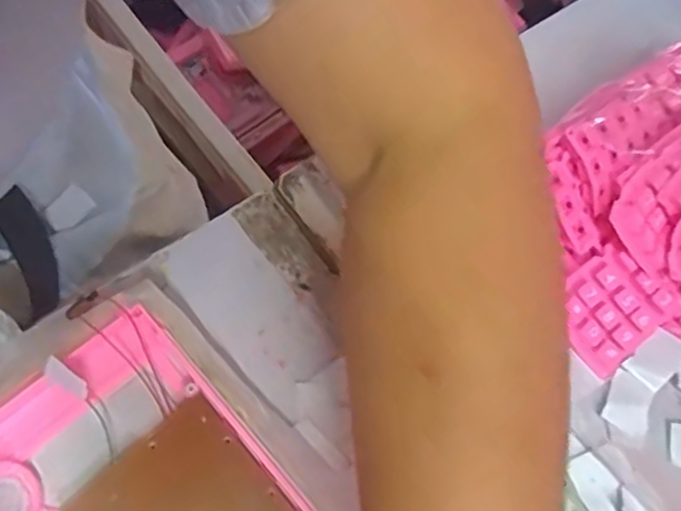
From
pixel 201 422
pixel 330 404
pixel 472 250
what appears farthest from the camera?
pixel 330 404

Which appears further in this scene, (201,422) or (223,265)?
(223,265)

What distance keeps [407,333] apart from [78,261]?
27.8 centimetres

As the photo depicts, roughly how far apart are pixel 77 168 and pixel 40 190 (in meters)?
0.027

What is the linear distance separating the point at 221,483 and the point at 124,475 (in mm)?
40

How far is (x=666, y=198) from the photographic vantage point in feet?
1.165

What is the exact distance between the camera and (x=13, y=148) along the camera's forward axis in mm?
297

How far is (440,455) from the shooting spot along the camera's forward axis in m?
0.213

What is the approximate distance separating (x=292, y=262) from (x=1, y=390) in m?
0.157

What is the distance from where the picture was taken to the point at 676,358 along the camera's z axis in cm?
37.3

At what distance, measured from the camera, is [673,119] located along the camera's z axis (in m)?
0.390

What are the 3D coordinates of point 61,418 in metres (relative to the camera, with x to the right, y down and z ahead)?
(-0.122, 0.071, 0.292)

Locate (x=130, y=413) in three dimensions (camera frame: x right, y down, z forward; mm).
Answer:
(-94, 70, 301)

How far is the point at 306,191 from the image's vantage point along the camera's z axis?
0.375 m

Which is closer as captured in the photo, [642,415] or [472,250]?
[472,250]

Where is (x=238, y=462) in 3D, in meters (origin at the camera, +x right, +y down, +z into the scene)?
(-0.045, 0.088, 0.295)

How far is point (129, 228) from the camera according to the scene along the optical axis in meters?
0.446

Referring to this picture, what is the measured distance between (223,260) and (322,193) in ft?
0.218

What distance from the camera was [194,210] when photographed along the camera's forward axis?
54.2 centimetres

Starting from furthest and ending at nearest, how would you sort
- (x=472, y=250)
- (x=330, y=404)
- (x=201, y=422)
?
(x=330, y=404) → (x=201, y=422) → (x=472, y=250)

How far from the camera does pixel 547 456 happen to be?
21.9 centimetres

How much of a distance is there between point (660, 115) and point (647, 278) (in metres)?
0.089

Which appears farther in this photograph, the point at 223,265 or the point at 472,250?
the point at 223,265
